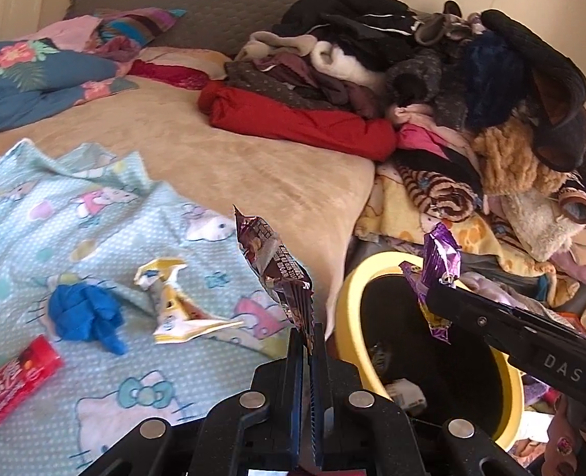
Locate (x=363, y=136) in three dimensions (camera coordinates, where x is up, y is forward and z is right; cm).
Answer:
(26.8, 79.0, 18.2)

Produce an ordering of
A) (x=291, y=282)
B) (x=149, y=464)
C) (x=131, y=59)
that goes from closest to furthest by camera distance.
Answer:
(x=149, y=464) < (x=291, y=282) < (x=131, y=59)

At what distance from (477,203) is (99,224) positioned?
0.874m

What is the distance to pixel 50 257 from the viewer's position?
0.273 meters

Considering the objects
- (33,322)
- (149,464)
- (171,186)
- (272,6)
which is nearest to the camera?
(149,464)

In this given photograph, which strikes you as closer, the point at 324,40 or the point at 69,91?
the point at 69,91

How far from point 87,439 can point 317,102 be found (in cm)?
88.1

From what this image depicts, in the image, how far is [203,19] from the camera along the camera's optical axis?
1.213 meters

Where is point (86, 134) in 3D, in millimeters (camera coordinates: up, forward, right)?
(234, 557, -449)

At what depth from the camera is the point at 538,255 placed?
66.1 cm

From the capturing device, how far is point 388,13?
2.656 ft

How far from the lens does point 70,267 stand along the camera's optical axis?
27.3cm

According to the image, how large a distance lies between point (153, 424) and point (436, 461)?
0.071 meters

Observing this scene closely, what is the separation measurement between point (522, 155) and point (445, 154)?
0.220 meters

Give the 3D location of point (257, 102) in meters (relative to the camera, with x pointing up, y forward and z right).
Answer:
(0.335, 0.727, -0.088)

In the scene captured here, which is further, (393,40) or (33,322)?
(393,40)

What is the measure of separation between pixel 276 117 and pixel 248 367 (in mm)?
627

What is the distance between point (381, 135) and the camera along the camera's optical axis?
2.656ft

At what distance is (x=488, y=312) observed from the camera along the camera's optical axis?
0.144 m

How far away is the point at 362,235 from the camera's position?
2.842 feet

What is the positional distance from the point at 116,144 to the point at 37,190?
0.880 feet

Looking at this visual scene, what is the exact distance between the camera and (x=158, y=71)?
3.480 feet

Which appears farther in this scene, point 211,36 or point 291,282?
point 211,36
